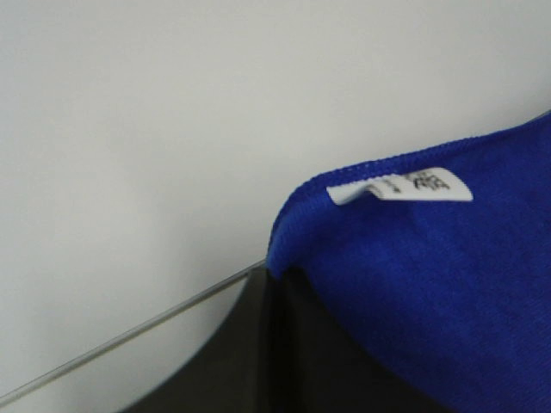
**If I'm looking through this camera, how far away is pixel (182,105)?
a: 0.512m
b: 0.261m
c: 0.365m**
b

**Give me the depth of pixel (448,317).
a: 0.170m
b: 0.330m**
a

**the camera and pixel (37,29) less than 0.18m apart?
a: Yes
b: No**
b

